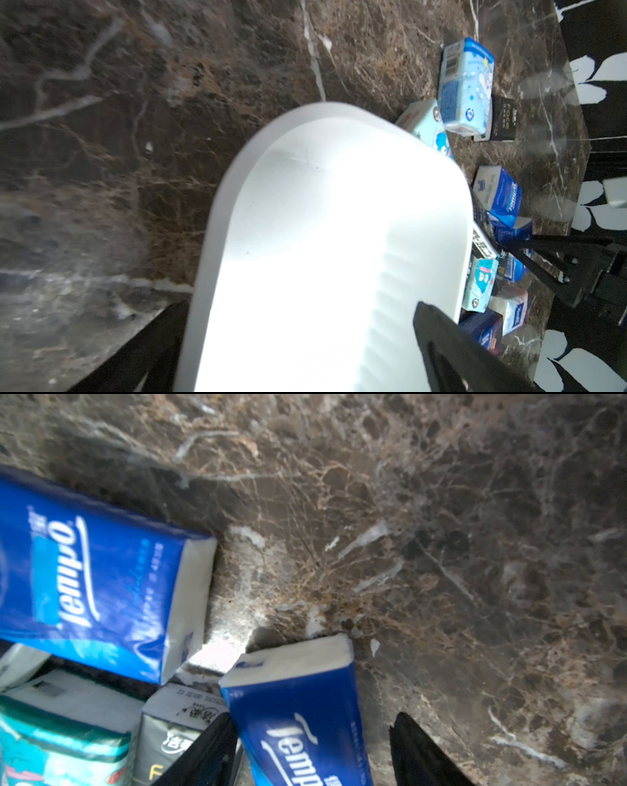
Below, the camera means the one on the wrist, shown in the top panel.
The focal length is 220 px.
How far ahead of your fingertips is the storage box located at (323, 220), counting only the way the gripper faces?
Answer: Roughly 6.2 cm.
